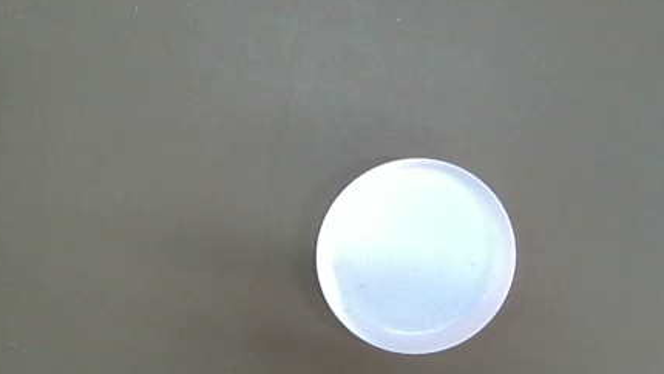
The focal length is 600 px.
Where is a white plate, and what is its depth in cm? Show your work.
Position in the image: (417, 237)
Endpoints: (317, 256), (514, 256)
Size in pixels = 514 − 317 = 197 px
Actual size ≈ 18.5 cm
Depth = focal length × actual size ÷ size in pixels = 600 × 18.5 ÷ 197 = 56.3 cm
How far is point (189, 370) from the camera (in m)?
0.597
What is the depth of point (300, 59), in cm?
55.2
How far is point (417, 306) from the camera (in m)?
0.575
